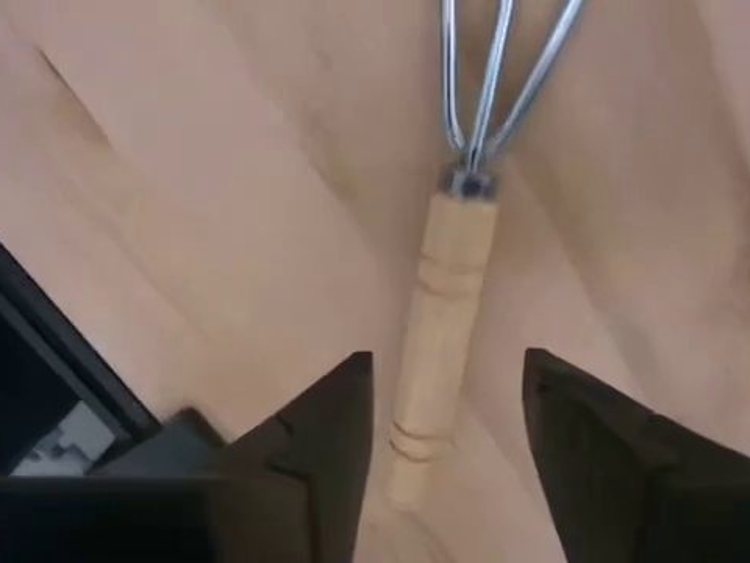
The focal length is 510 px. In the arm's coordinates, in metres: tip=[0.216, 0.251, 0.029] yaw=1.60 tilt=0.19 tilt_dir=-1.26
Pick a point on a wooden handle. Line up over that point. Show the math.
Wooden handle: pixel (461, 218)
Where the gripper would land: (461, 324)
Offset right in the picture ≈ -0.001 m
Offset up in the picture ≈ 0.027 m
Picture right, in the arm's axes = (cos(yaw), sin(yaw)) = (cos(1.60), sin(1.60)) = (-0.029, 1.000)
Picture up, in the arm's axes = (-sin(yaw), cos(yaw)) = (-1.000, -0.029)
Move = offset right · picture right + offset up · picture up = -0.001 · (-0.029, 1.000) + 0.027 · (-1.000, -0.029) = (-0.027, -0.002) m
Target = tip + move = (0.216, 0.251) + (-0.027, -0.002) = (0.189, 0.249) m
Distance to move = √((-0.027)² + (-0.002)²) = 0.027 m
Lined up to begin with (within 0.02 m)? 0.027 ≥ 0.02, so no
